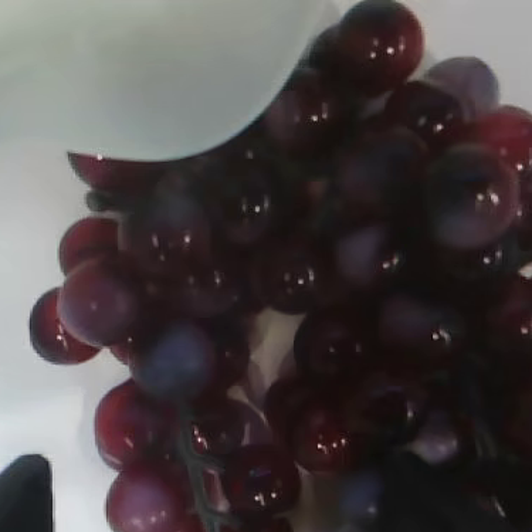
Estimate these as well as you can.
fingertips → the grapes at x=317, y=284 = 49 millimeters
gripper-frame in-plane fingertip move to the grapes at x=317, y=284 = 21 millimeters right, 28 millimeters up
